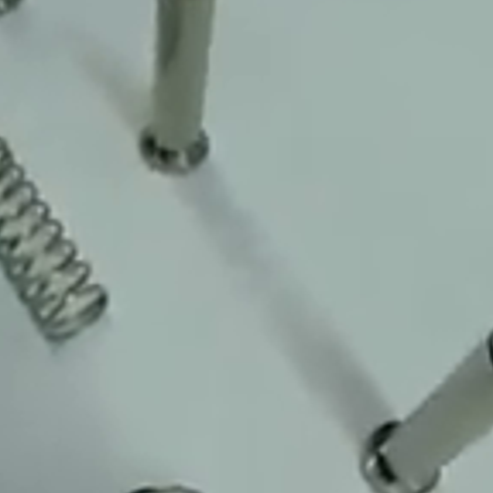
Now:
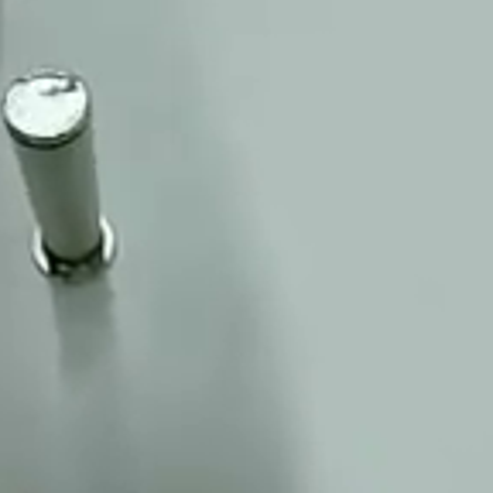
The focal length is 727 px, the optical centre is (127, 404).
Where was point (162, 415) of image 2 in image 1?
[295, 239]
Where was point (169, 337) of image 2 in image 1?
[272, 187]
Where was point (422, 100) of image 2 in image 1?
[362, 13]
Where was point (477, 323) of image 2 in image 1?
[472, 132]
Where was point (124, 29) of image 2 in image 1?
[135, 14]
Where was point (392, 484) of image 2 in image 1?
[475, 243]
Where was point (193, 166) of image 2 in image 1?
[231, 82]
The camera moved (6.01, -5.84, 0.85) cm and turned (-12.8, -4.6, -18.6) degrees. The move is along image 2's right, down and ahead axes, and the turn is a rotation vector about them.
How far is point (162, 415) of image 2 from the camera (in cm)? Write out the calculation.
In image 1: (295, 239)
Lens distortion: too large to triangulate
Depth by eye ~ 13.9 cm
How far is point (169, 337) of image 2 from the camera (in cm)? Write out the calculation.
In image 1: (272, 187)
Lens distortion: too large to triangulate
Depth by eye ~ 14.1 cm
